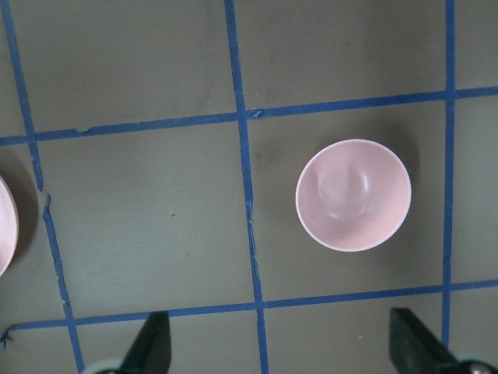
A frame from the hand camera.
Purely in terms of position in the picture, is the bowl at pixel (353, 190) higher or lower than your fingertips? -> Higher.
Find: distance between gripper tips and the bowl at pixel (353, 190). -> Approximately 284 mm.
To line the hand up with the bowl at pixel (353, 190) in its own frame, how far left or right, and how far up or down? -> Right by 105 mm; up by 28 mm.
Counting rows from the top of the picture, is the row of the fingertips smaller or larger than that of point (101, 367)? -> Smaller.
